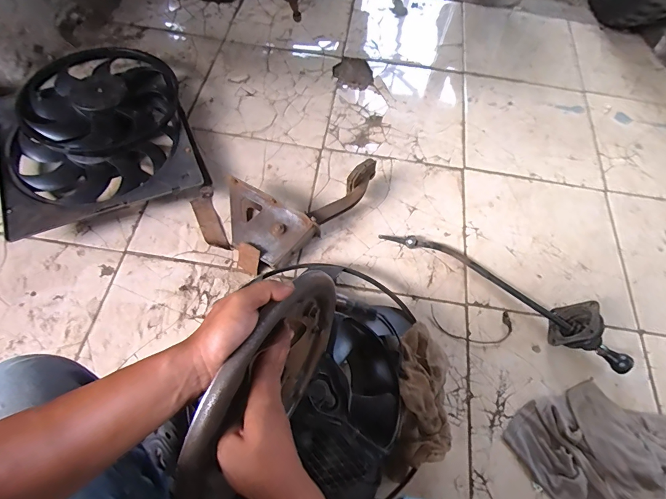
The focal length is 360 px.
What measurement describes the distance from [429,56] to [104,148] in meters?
0.991

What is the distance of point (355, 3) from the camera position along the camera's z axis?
1.223 m

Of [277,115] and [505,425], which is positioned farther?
[277,115]

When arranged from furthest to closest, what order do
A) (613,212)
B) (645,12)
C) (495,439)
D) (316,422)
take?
(645,12), (613,212), (495,439), (316,422)

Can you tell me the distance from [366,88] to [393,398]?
2.925 ft

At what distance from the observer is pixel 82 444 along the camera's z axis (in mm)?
277

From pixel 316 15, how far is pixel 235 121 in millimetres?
502

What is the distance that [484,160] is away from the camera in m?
1.007

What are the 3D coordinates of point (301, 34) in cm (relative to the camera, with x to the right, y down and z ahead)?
(-10.2, -70.9, 118.1)

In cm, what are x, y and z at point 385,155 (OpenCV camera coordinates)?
(14.6, -26.5, 100.8)

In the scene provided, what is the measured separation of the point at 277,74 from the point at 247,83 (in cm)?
9.8

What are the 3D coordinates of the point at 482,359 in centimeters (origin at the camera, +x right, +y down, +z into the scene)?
(32.2, 23.9, 77.5)

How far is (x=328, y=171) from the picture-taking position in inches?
38.36

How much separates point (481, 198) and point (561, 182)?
0.768 feet

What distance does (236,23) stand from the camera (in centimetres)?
116.5

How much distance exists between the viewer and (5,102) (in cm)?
81.7

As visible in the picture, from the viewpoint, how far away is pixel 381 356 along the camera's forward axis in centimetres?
71.7

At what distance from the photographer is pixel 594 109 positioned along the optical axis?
1.091m

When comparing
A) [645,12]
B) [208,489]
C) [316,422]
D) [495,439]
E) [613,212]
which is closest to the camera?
[208,489]

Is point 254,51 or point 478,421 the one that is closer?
point 478,421

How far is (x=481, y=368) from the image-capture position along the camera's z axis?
0.768m

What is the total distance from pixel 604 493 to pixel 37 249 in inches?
47.38
